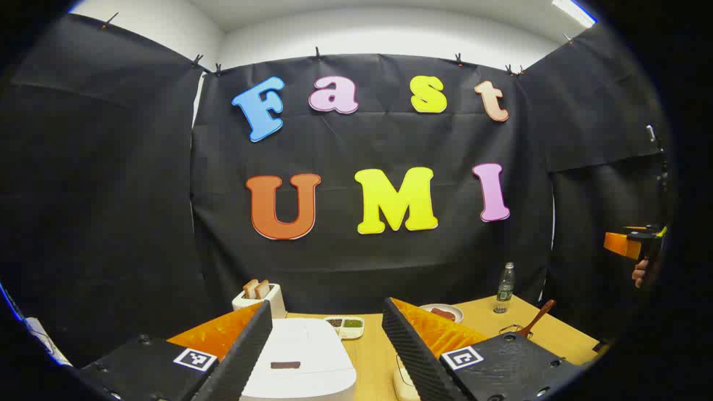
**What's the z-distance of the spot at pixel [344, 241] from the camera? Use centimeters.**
92.3 cm

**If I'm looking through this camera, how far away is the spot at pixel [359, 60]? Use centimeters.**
96.7 cm

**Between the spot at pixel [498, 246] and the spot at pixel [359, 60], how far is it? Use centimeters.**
122.6 cm

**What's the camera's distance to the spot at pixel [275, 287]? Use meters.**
0.735 m

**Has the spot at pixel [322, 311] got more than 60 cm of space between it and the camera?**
Yes

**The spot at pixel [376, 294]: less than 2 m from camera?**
Yes

